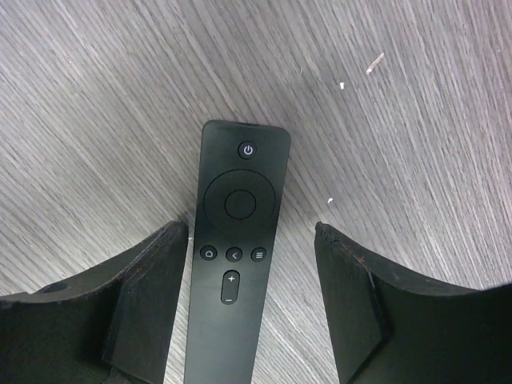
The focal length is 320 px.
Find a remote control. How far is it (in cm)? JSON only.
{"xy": [244, 156], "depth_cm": 13.1}
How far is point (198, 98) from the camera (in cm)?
13.4
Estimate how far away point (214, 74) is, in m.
0.131
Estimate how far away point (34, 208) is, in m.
0.138
